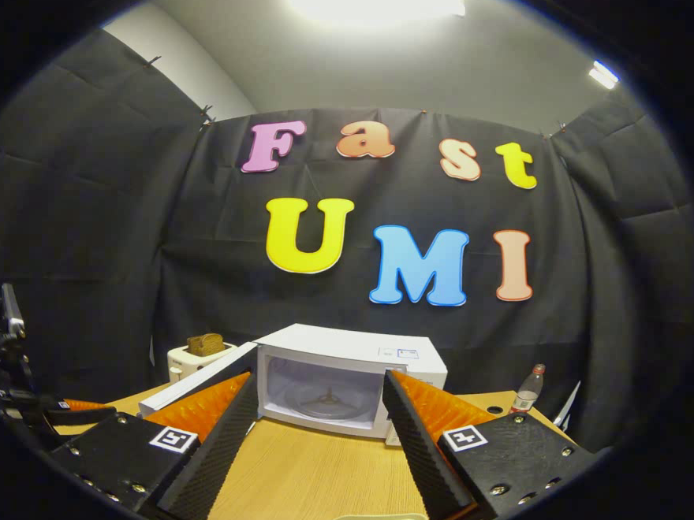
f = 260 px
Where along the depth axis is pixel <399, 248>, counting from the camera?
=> About 34.6 inches
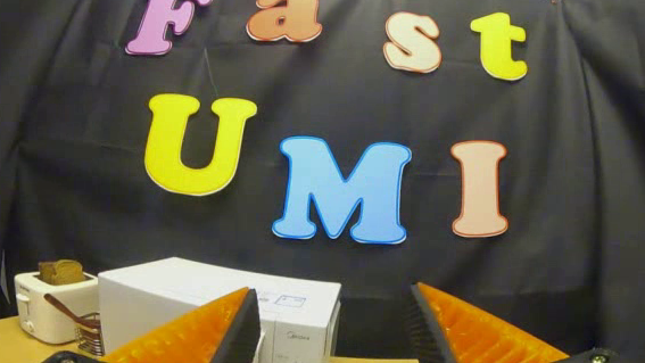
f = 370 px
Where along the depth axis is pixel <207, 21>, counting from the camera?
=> About 42.2 inches
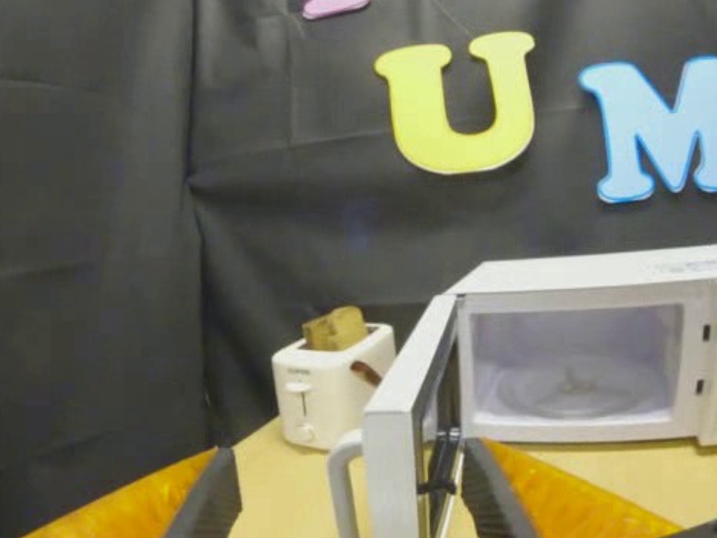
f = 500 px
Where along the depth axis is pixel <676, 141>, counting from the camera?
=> About 32.5 inches
